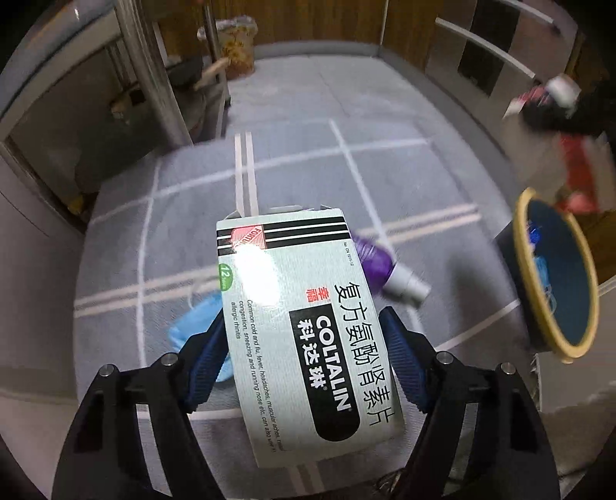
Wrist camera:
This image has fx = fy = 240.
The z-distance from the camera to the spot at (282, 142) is 28.5 centimeters.
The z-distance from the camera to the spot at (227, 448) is 13.8 centimeters.
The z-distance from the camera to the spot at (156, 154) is 29.4 centimeters.
